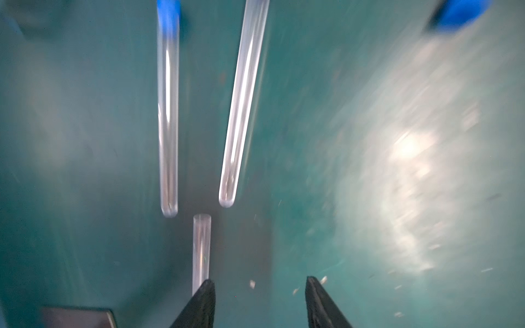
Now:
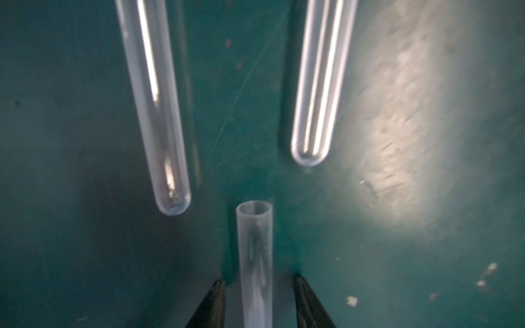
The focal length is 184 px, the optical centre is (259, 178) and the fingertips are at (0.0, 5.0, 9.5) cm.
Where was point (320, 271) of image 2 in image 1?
[234, 262]
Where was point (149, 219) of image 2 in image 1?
[159, 218]
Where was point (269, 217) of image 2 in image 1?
[209, 223]
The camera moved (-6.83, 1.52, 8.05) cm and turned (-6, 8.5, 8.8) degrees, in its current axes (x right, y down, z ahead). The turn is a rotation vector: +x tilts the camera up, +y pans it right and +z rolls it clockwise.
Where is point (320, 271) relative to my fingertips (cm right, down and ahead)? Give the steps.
Match in image 1: (234, 262)
Lens distortion: small
Without the rotation = (234, 262) rotated by (6, -8.5, -8.8) degrees = (219, 246)
Disparity in x = 219 - 320 = -101 px
Pixels from centre = 219 - 259 = -40 px
Depth = (focal length × move right - pixels from centre × move ahead) / disparity = (184 × (-6.83) - (-40) × 8.05) / (-101) = (-1256.72 - (-322)) / (-101) = -934.72 / (-101) = 9.3 cm
Right of the camera ≈ 3.1 cm
Down from the camera ≈ 4.4 cm
Offset = (right, down, depth) - fingertips = (3.1, 4.4, 9.3) - (0.0, 5.0, 9.5) = (3.1, -0.6, -0.2) cm
Would closing now pinch that exact spot? maybe
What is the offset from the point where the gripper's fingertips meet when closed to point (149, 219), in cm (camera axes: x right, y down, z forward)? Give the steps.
Match in image 1: (159, 218)
Lens distortion: small, but non-square pixels can throw off triangulation
Depth ≈ 9.0 cm
Right of the camera = (x - centre x) × depth / focal length = (149 - 259) × 9.0 / 184 = -5.4 cm
Down from the camera = (y - centre y) × depth / focal length = (219 - 178) × 9.0 / 184 = 2.0 cm
Offset = (right, down, depth) - fingertips = (-5.4, 2.0, 9.0) - (0.0, 5.0, 9.5) = (-5.4, -3.0, -0.5) cm
Would closing now pinch that exact spot? no
